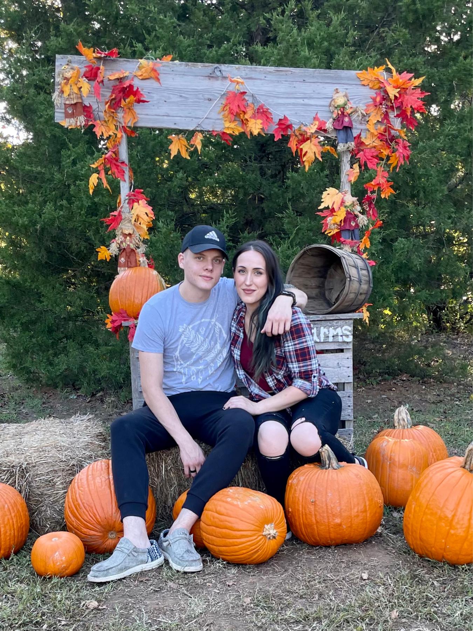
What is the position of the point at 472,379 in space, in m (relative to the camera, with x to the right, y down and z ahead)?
(2.56, 0.69, 6.13)

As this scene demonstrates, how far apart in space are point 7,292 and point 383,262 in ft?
11.4

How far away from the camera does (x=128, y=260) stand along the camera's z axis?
3.60 m

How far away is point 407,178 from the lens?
516cm

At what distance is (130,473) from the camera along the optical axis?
240cm

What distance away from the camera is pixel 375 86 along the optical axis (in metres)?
3.84

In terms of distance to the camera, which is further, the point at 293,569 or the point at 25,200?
the point at 25,200

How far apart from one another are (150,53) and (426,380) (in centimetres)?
414

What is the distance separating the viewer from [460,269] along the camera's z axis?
5.39 m

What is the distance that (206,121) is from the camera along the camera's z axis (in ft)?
12.0

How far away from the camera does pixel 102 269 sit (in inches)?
212

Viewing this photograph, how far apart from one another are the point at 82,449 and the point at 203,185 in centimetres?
320

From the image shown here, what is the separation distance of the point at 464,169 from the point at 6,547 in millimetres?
5218

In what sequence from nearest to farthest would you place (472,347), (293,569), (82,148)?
(293,569)
(82,148)
(472,347)

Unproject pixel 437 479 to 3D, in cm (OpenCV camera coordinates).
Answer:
(80, 65, 225)

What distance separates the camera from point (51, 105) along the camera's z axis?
5.05 metres

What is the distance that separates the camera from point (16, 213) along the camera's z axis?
498 cm

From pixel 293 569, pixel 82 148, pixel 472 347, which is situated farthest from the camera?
pixel 472 347

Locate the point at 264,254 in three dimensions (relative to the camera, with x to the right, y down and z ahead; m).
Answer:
(0.13, -0.29, 2.65)

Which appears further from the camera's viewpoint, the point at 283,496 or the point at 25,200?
the point at 25,200

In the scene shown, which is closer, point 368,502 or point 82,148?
point 368,502

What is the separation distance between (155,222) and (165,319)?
2727mm

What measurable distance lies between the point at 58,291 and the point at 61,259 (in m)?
0.35
